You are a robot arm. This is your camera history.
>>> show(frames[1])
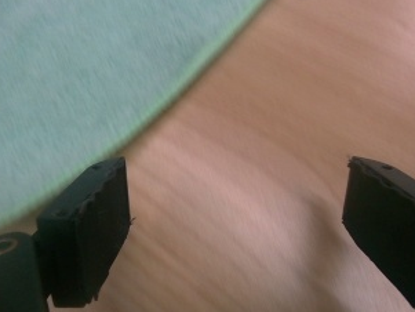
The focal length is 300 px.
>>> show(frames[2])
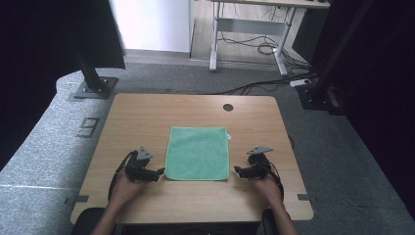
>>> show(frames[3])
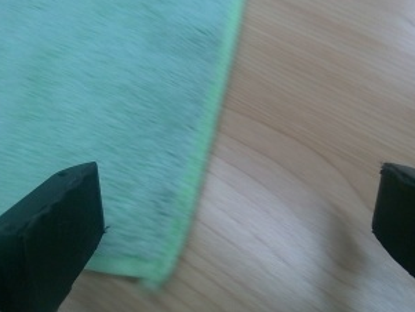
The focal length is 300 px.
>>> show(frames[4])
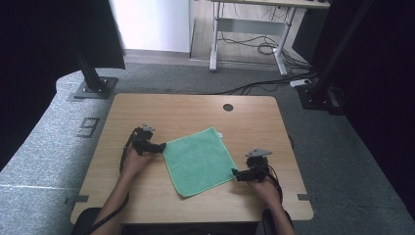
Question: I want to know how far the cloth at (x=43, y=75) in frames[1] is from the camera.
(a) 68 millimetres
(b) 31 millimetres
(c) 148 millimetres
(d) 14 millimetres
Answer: (c)

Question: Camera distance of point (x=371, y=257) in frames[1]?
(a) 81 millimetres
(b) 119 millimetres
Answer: (a)

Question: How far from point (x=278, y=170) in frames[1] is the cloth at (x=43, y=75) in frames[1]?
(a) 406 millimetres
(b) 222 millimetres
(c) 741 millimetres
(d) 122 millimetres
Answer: (d)

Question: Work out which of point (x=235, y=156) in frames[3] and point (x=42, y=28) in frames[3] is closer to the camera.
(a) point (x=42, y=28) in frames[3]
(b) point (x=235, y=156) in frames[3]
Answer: (b)

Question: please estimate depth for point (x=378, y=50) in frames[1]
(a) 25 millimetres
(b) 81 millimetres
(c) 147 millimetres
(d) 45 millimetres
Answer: (c)

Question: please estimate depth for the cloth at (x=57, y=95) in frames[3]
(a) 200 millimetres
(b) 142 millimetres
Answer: (b)

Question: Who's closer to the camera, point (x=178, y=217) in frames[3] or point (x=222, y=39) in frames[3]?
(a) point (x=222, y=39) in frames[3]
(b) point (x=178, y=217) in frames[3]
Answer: (b)

